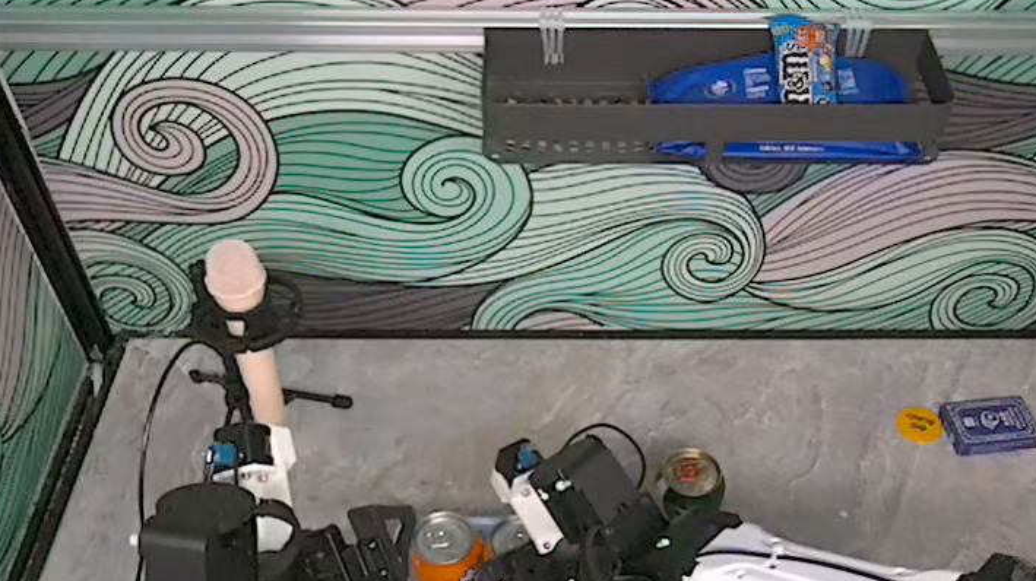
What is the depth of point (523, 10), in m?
0.973
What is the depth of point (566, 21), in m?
0.962
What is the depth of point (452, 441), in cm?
114.9
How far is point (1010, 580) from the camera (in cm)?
54.6
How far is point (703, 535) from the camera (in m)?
0.709
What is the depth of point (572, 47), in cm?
96.0
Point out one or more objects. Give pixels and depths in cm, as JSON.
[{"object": "blue playing card box", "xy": [1001, 422], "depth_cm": 113.3}, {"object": "blue snack packet", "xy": [807, 62], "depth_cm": 91.9}]
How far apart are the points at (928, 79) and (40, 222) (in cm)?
90.0
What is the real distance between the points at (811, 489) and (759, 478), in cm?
5.5
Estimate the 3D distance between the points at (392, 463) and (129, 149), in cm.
42.2
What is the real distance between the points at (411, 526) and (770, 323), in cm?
63.1
